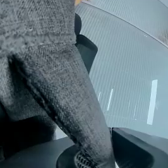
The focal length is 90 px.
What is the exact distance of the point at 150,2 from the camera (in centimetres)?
93.1

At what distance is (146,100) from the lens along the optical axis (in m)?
0.732

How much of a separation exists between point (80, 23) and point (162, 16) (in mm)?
1455

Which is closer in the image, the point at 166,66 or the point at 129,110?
the point at 129,110

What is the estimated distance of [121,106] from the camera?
70.4 centimetres

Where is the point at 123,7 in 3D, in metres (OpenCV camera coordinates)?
(0.394, -0.879, 0.830)

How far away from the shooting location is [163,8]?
0.974 metres

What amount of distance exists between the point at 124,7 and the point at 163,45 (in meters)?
0.671

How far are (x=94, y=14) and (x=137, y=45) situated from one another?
517mm

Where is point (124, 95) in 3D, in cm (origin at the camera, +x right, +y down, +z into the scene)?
(31.8, 9.8, 71.7)

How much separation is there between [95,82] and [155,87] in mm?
617

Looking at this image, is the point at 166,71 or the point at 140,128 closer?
the point at 140,128

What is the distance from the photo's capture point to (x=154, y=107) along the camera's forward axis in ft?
2.408

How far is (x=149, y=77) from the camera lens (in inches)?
30.10

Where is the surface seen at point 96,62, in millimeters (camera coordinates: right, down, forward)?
(96, -169, 725)

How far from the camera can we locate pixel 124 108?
704 mm

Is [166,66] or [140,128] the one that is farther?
[166,66]

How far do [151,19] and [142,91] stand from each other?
0.974 metres

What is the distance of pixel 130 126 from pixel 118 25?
943mm

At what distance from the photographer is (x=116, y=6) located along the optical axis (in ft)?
2.679

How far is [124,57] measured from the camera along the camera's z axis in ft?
2.486
